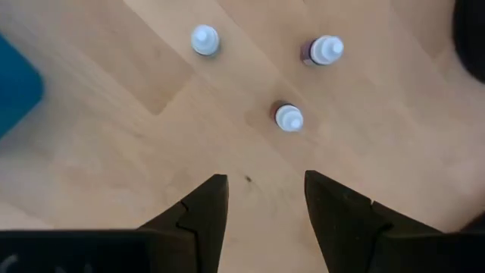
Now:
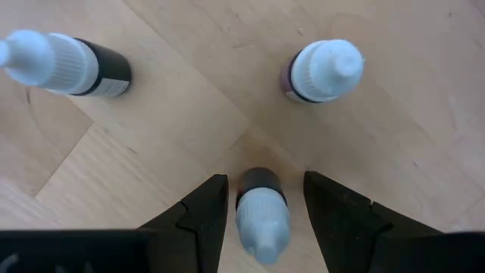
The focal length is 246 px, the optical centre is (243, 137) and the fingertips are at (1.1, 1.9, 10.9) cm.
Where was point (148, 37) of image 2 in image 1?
[229, 25]
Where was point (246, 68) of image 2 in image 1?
[282, 45]
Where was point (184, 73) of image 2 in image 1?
[248, 47]
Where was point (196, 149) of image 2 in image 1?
[252, 91]
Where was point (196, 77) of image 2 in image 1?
[255, 50]
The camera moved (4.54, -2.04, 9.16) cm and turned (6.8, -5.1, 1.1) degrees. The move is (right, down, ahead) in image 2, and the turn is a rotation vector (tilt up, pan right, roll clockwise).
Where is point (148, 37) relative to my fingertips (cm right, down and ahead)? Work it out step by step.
Match in image 1: (229, 25)
Lens distortion: small
Corrected for the turn = (229, 25) rotated by (-6.8, 5.1, -1.1) degrees = (249, 59)
Shift in x = 249 - 148 = 101 px
Pixels from centre = 249 - 243 = 6 px
Depth = (focal length * move right - pixels from centre * move ahead) / shift = (246 * 4.54 - 6 * 9.16) / 101 = (1116.84 - 54.96) / 101 = 1061.88 / 101 = 10.5 cm
Right of the camera = (x - centre x) * depth / focal length = (148 - 243) * 10.5 / 246 = -4.1 cm
Down from the camera = (y - centre y) * depth / focal length = (37 - 137) * 10.5 / 246 = -4.3 cm
From the fingertips = (right, down, depth) - fingertips = (-4.1, -4.3, 10.5) - (1.1, 1.9, 10.9) = (-5.2, -6.2, -0.4) cm
If I closed now, would that point be between the fingertips? no
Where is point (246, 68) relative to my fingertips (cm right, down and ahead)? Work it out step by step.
Match in image 1: (282, 45)
Lens distortion: small
Corrected for the turn = (282, 45) rotated by (-6.8, 5.1, -1.1) degrees = (302, 75)
Shift in x = 302 - 246 = 56 px
Pixels from centre = 302 - 243 = 59 px
Depth = (focal length * move right - pixels from centre * move ahead) / shift = (246 * 4.54 - 59 * 9.16) / 56 = (1116.84 - 540.44) / 56 = 576.4 / 56 = 10.3 cm
Right of the camera = (x - centre x) * depth / focal length = (246 - 243) * 10.3 / 246 = 0.1 cm
Down from the camera = (y - centre y) * depth / focal length = (68 - 137) * 10.3 / 246 = -2.9 cm
From the fingertips = (right, down, depth) - fingertips = (0.1, -2.9, 10.3) - (1.1, 1.9, 10.9) = (-1.0, -4.8, -0.6) cm
If I closed now, would that point be between the fingertips? no
